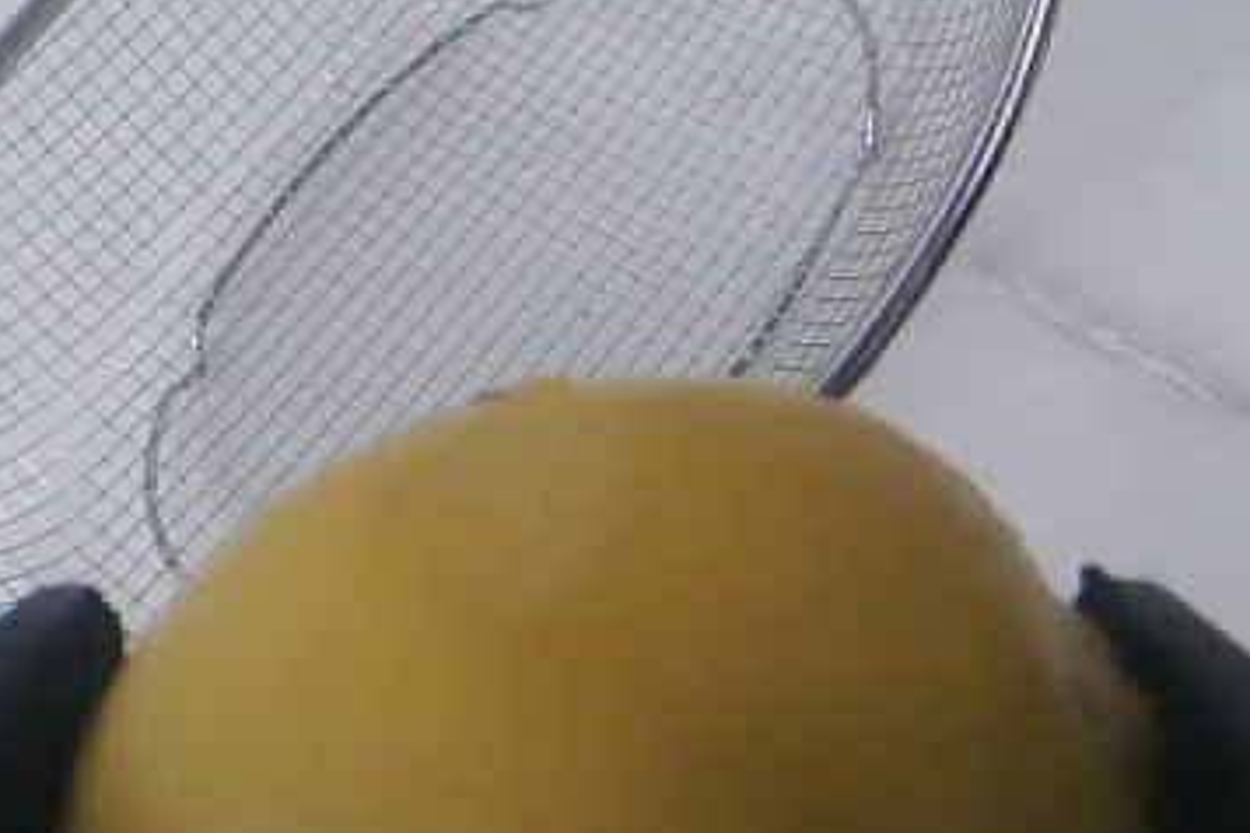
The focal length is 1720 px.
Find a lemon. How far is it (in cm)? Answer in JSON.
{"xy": [628, 775], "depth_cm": 7.8}
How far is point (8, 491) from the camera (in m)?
0.374
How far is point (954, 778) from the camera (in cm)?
8.2
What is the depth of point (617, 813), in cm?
7.8
